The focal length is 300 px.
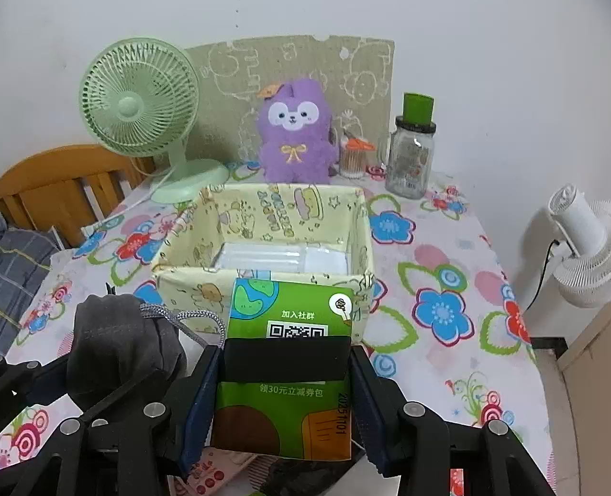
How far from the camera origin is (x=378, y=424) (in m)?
0.07

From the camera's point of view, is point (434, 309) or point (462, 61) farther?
point (462, 61)

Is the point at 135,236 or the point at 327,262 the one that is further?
the point at 135,236

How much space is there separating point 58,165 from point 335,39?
0.82m

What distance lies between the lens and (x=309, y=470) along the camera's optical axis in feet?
0.56

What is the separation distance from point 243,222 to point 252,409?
11.89 inches

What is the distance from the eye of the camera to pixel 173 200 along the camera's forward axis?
0.52 meters

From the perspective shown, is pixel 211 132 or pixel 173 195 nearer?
pixel 173 195

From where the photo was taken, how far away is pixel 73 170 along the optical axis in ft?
2.12

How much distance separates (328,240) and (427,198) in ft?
0.85

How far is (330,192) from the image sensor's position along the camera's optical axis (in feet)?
1.13

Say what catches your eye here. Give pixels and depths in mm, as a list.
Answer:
- yellow fabric box [267,237]: 384 mm
- flowered table [439,257]: 393 mm

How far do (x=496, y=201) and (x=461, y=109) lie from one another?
0.841ft

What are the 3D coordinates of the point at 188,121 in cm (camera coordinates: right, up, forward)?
(-18.5, 21.2, 42.3)

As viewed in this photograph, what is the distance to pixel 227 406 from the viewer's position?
0.10 metres

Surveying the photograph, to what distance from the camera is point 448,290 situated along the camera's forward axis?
1.130 feet

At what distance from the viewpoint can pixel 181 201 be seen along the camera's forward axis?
524 millimetres

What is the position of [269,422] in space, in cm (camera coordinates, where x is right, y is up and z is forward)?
(-1.2, -6.2, 9.2)
